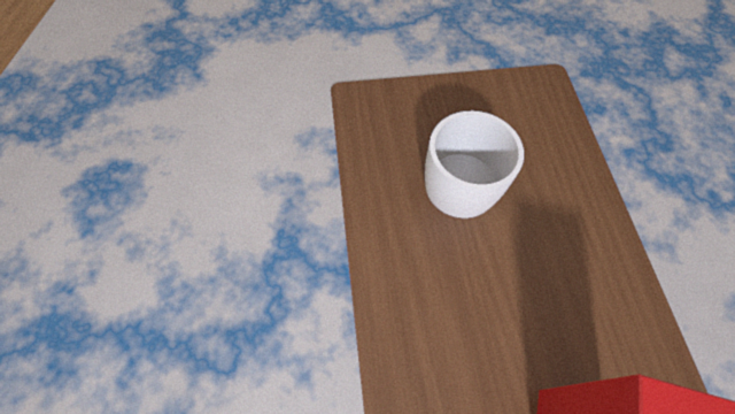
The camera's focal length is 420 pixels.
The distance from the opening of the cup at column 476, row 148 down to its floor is 1.7 in.
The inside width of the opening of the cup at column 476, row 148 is 2.1 in.
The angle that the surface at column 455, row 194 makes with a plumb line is 1 degree.
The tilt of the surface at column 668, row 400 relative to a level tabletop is 0 degrees.
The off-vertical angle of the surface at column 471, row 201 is 2 degrees.
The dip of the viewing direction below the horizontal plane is 63 degrees.
